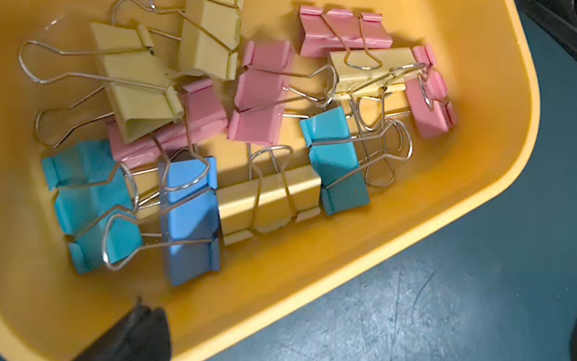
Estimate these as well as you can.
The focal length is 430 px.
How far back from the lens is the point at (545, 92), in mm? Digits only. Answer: 278
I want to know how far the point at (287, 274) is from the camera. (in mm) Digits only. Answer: 200
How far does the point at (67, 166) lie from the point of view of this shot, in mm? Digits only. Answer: 211
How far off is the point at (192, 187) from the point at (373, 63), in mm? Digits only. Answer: 109
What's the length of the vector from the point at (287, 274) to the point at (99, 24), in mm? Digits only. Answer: 143
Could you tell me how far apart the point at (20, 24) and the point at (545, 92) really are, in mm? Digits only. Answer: 307
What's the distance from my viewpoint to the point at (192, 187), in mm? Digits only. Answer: 217
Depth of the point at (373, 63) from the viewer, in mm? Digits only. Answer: 229
